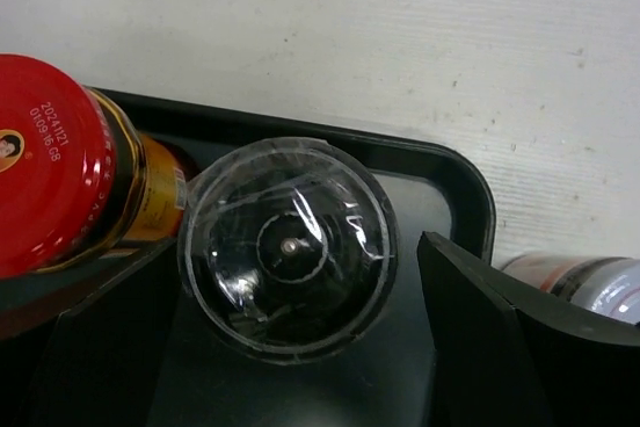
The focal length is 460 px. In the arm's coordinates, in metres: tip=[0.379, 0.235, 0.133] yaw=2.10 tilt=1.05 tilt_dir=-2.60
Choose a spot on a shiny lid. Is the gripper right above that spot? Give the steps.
Shiny lid: at (288, 240)
Where the gripper would land: (299, 245)
Error right in the image ≈ -0.001 m
Error up in the image ≈ 0.000 m
Image right, in the arm's axes = (cos(yaw), sin(yaw)) = (cos(2.10), sin(2.10)) = (-0.505, 0.863)
Image up, in the arm's axes = (-sin(yaw), cos(yaw)) = (-0.863, -0.505)
Move = error right · image right + error up · image up = -0.001 · (-0.505, 0.863) + 0.000 · (-0.863, -0.505) = (0.001, -0.001) m
Goal = tip + move = (0.379, 0.235) + (0.001, -0.001) = (0.380, 0.234) m
Length of the move = √(0.001² + (-0.001)²) = 0.001 m
Lined up (within 0.02 m)? 0.001 < 0.02, so yes
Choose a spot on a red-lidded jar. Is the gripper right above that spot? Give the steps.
Red-lidded jar: at (53, 182)
Where the gripper would land: (299, 245)
Error right in the image ≈ -0.067 m
Error up in the image ≈ 0.016 m
Image right, in the arm's axes = (cos(yaw), sin(yaw)) = (cos(2.10), sin(2.10)) = (-0.505, 0.863)
Image up, in the arm's axes = (-sin(yaw), cos(yaw)) = (-0.863, -0.505)
Move = error right · image right + error up · image up = -0.067 · (-0.505, 0.863) + 0.016 · (-0.863, -0.505) = (0.020, -0.066) m
Goal = tip + move = (0.379, 0.235) + (0.020, -0.066) = (0.399, 0.169) m
Length of the move = √(0.020² + (-0.066)²) = 0.069 m
Lined up (within 0.02 m)? 0.069 ≥ 0.02, so no
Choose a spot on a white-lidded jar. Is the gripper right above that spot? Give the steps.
White-lidded jar: at (633, 291)
Where the gripper would land: (299, 245)
Error right in the image ≈ 0.116 m
Error up in the image ≈ -0.018 m
Image right, in the arm's axes = (cos(yaw), sin(yaw)) = (cos(2.10), sin(2.10)) = (-0.505, 0.863)
Image up, in the arm's axes = (-sin(yaw), cos(yaw)) = (-0.863, -0.505)
Move = error right · image right + error up · image up = 0.116 · (-0.505, 0.863) + (-0.018) · (-0.863, -0.505) = (-0.043, 0.109) m
Goal = tip + move = (0.379, 0.235) + (-0.043, 0.109) = (0.336, 0.344) m
Length of the move = √((-0.043)² + 0.109²) = 0.117 m
Lined up (within 0.02 m)? 0.117 ≥ 0.02, so no
